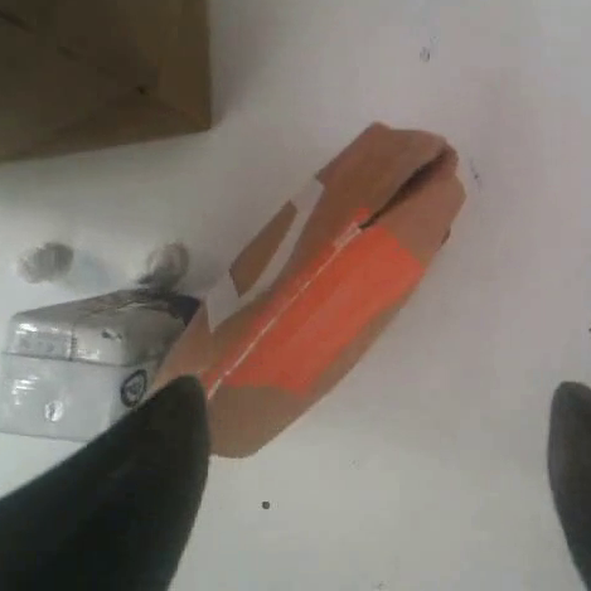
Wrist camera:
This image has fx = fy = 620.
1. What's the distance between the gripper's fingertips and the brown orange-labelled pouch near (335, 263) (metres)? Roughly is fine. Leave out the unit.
0.07
